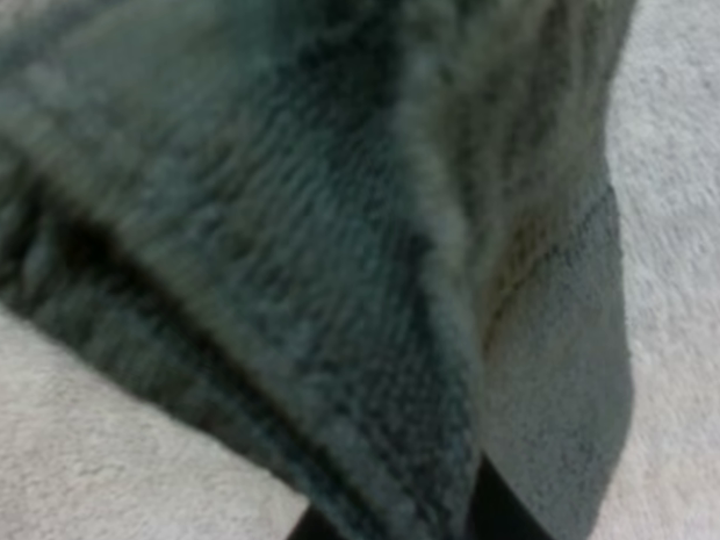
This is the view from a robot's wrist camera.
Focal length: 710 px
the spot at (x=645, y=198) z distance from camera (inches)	7.6
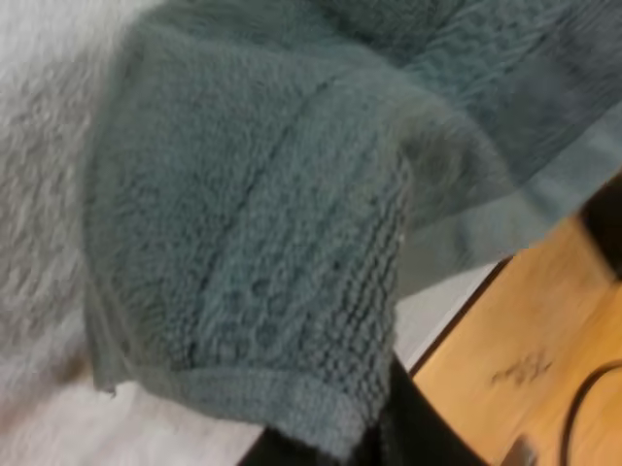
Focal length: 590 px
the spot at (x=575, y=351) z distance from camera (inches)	18.4
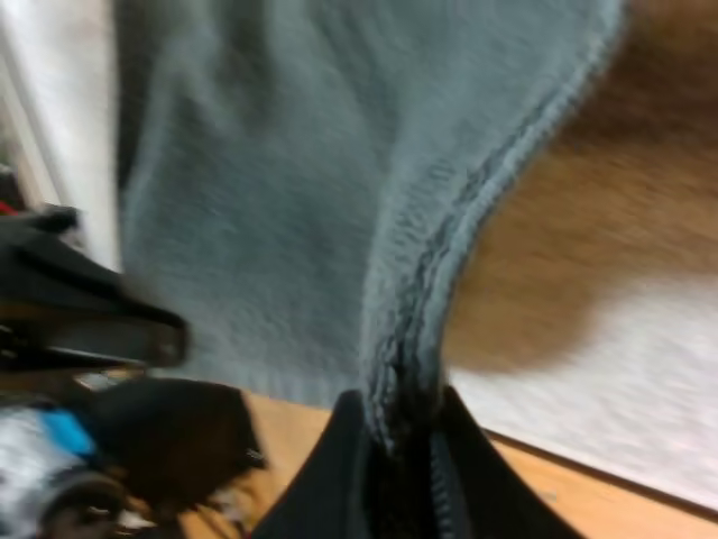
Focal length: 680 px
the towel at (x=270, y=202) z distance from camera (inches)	11.6
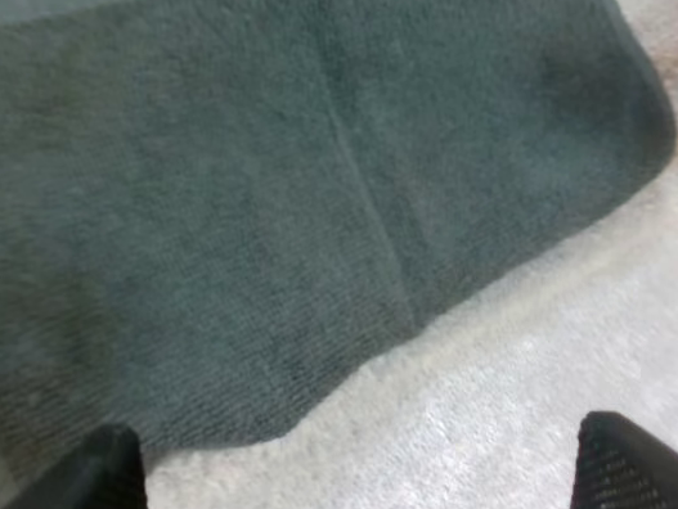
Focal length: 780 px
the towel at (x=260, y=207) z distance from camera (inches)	9.5
